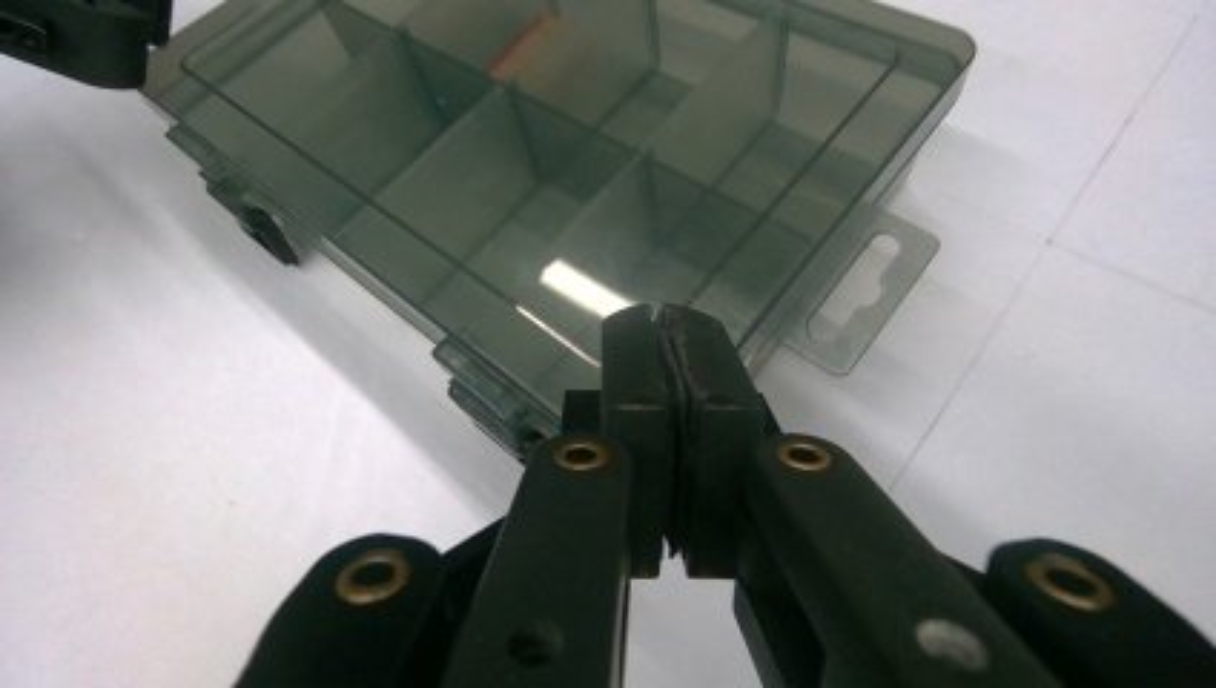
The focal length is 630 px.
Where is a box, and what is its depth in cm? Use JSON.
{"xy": [546, 159], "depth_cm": 18.6}
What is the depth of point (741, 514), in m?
0.077
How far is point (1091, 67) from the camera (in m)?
0.195
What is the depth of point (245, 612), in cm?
15.7
